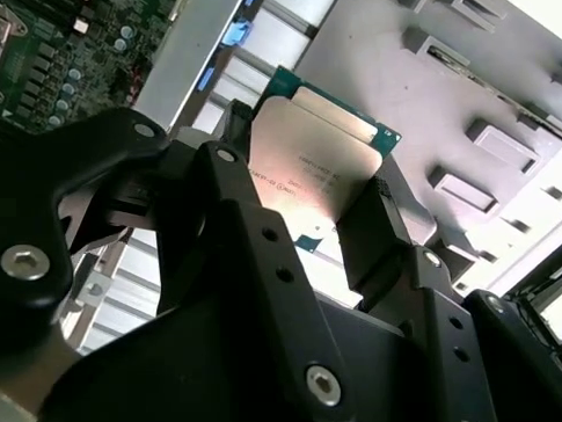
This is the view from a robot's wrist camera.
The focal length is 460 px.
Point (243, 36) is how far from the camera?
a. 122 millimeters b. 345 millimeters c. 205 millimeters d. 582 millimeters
c.

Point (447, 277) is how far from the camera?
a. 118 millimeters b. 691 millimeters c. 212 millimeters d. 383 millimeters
a.

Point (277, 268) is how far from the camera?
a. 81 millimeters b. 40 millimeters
a.

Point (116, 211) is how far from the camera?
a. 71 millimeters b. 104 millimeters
b.

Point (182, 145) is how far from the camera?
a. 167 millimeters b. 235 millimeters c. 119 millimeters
c.

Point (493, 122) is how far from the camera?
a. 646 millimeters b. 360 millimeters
b.

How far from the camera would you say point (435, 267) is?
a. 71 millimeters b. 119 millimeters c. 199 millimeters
b.

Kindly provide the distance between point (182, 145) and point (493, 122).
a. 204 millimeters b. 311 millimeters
b.

